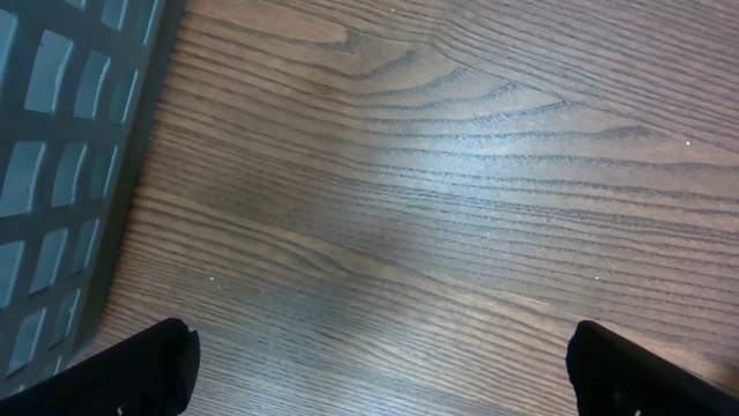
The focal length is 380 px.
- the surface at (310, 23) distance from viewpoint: 216 mm.
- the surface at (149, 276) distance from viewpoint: 230 mm.
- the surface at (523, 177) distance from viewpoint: 225 mm.
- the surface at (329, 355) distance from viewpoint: 236 mm.
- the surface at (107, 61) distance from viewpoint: 149 mm.
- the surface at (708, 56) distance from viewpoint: 218 mm.
